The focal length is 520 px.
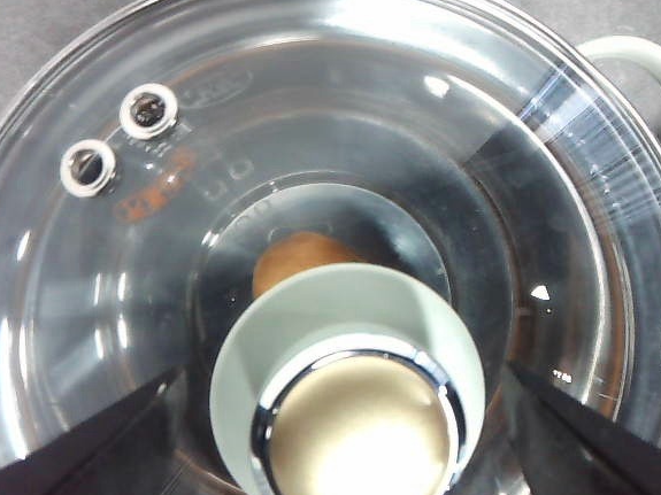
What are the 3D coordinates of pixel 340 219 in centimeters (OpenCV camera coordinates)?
(0.5, -1.4, 26.0)

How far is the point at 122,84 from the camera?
0.511 feet

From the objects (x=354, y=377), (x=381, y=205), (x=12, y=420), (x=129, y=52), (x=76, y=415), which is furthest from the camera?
(x=381, y=205)

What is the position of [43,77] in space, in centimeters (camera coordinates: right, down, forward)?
(-8.2, -4.8, 15.3)

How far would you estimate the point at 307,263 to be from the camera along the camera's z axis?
0.745 feet

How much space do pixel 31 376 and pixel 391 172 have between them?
0.17 meters

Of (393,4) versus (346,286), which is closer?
(346,286)

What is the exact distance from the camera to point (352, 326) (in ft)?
0.37

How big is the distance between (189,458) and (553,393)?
199 mm

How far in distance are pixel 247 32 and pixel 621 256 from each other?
0.473ft

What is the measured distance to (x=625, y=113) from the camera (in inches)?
6.22

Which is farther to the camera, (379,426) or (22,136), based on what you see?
(22,136)

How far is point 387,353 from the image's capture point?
0.359 ft

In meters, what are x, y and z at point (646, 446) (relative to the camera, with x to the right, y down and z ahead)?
(0.052, 0.033, 0.085)

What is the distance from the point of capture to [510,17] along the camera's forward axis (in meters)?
0.16

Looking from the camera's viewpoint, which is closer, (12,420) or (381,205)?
(12,420)

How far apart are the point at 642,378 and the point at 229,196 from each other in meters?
0.18

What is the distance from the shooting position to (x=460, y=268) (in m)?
0.26

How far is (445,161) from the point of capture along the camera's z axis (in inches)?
9.49

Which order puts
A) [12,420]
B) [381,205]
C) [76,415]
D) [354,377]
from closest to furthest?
[354,377] → [12,420] → [76,415] → [381,205]

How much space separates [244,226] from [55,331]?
9.7 cm

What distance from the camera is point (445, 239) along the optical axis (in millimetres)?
258

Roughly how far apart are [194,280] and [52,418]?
9.0 cm
